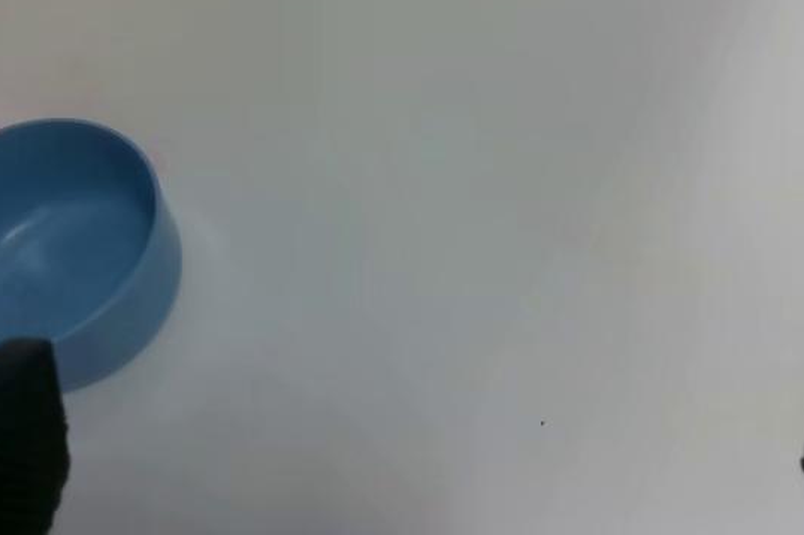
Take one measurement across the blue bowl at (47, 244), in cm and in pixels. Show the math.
Physical size ≈ 11.6 cm
Edges: (62, 120), (62, 390)
Size in the image = 390 - 120 = 270 px
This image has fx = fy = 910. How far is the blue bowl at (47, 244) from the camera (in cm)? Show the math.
Depth = focal length * physical size / size in the image = 910 * 11.6 / 270 = 39.1 cm
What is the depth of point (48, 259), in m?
0.423
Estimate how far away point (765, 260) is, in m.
0.417
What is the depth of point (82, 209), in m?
0.436
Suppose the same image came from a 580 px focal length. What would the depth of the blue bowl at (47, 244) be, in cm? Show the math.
Depth = focal length * physical size / size in the image = 580 * 11.6 / 270 = 24.9 cm
